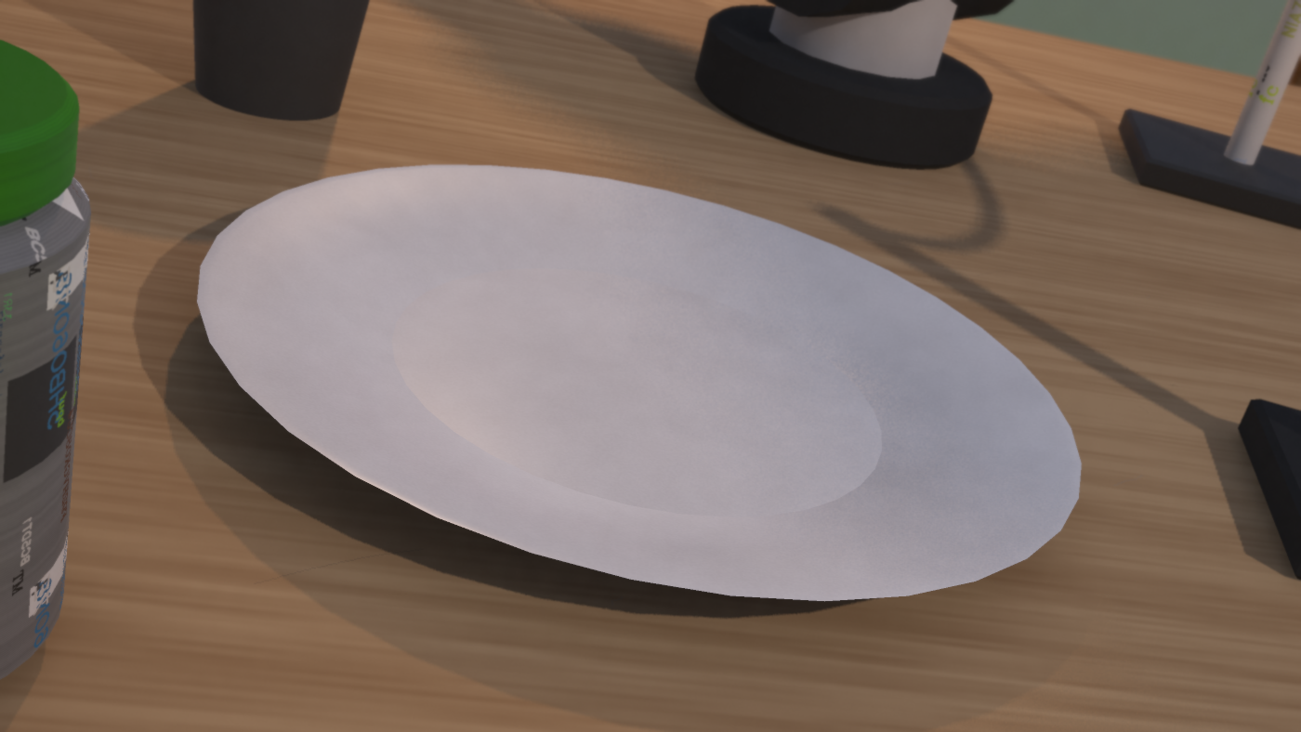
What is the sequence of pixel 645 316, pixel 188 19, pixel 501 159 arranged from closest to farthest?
1. pixel 645 316
2. pixel 501 159
3. pixel 188 19

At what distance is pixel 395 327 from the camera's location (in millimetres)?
423

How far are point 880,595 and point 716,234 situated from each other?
21.5 cm

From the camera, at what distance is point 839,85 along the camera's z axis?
26.39 inches

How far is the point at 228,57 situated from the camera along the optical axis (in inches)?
21.66

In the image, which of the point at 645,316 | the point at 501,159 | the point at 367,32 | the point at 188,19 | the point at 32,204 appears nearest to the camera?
the point at 32,204

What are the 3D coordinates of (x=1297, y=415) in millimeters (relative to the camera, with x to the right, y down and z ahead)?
(211, 16, 491)

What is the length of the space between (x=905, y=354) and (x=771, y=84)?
0.24 metres

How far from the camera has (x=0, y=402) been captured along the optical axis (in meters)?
0.24

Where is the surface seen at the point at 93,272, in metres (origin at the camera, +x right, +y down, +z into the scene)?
(-0.155, -0.026, 0.420)

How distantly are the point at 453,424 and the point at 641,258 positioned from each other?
139mm

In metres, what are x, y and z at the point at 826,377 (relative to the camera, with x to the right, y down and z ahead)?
(0.054, 0.004, 0.460)

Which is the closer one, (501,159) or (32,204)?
(32,204)

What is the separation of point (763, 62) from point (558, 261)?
0.23 metres

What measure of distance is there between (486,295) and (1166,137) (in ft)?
1.61

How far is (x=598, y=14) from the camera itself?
826 mm

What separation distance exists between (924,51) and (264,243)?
1.247ft

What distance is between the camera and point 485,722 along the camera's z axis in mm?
291

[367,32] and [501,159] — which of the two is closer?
[501,159]

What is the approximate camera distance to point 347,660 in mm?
298

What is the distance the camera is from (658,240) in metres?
0.51

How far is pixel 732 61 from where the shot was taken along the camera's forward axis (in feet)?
2.28

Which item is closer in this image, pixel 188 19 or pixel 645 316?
pixel 645 316
